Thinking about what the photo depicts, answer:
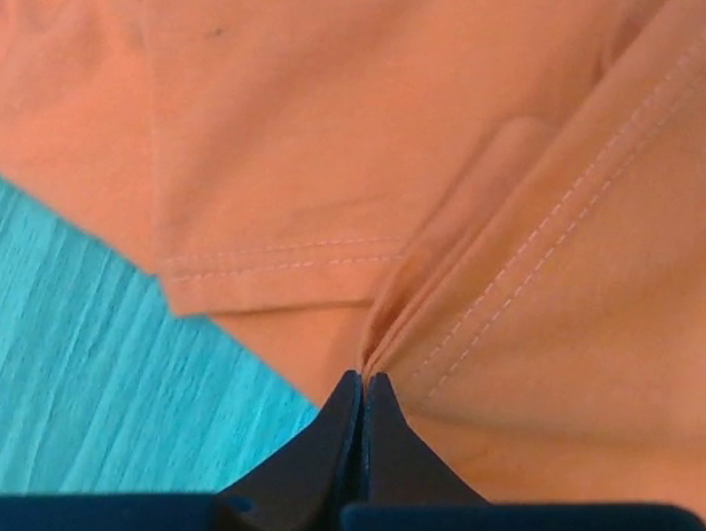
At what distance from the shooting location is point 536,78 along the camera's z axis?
0.579ft

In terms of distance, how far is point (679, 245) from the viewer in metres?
0.158

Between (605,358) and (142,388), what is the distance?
0.143m

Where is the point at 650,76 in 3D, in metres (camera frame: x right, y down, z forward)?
(0.077, -0.049, 0.160)

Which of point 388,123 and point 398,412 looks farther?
point 388,123

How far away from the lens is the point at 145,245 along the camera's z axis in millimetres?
197

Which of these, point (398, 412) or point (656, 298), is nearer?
point (398, 412)

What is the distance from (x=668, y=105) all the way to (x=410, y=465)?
0.125 meters

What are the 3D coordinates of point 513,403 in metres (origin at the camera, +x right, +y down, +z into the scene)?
(0.044, 0.037, 0.166)

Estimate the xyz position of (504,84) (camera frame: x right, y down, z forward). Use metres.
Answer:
(0.043, -0.051, 0.178)

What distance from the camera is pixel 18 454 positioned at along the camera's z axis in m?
0.215

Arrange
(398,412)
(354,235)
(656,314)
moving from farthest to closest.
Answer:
(354,235) > (656,314) > (398,412)

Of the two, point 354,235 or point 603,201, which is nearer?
point 603,201

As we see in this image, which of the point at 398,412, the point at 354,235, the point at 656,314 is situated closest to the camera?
the point at 398,412

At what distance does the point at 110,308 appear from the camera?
0.210 metres

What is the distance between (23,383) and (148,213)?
77 mm

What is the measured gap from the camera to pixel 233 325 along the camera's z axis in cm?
19.5

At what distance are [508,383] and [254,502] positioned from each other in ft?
0.353

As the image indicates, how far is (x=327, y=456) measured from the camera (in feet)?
0.300

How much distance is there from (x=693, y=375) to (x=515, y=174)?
7.1cm

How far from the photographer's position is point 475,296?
0.168 m

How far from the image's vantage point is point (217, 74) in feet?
0.622

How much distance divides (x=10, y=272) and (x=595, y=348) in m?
0.190
